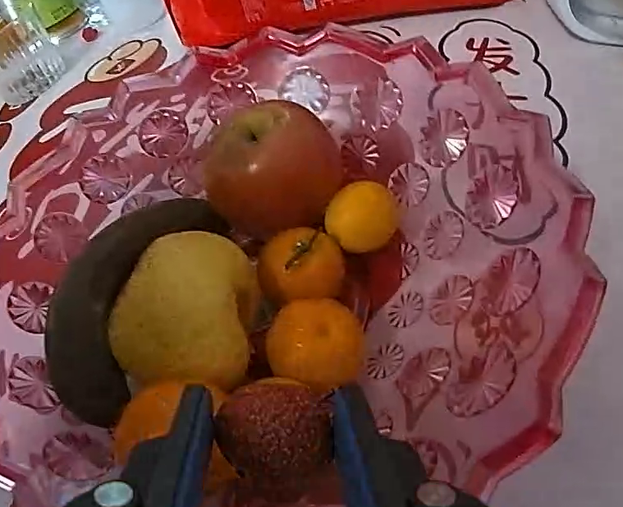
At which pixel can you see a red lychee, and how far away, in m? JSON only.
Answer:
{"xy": [275, 439], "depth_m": 0.110}

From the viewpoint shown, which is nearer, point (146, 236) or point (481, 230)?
point (481, 230)

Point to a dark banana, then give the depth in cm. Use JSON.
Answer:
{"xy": [82, 328], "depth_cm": 19.5}

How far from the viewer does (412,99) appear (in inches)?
9.55

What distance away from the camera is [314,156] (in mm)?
223

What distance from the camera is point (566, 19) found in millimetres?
318

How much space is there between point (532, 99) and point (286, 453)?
0.933 feet

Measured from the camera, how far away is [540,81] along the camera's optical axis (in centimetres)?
30.8

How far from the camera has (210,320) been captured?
176mm

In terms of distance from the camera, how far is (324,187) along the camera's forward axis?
22.9cm

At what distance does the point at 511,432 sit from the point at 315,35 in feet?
0.717

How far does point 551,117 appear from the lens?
0.941ft

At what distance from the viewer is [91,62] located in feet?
1.468

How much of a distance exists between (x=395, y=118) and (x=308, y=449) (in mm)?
187

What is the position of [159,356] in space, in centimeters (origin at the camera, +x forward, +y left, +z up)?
(17.1, 5.4, -3.7)

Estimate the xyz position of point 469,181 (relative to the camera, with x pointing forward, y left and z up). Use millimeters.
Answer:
(219, -72, 33)

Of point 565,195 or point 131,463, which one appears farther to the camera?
point 565,195

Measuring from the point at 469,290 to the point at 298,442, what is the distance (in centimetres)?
11.5

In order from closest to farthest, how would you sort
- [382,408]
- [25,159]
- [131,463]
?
[131,463], [382,408], [25,159]

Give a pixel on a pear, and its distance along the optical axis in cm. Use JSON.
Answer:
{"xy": [180, 311], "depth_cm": 17.3}

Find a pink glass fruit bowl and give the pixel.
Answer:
(517,278)

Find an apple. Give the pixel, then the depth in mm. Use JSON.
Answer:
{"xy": [275, 176], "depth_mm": 220}
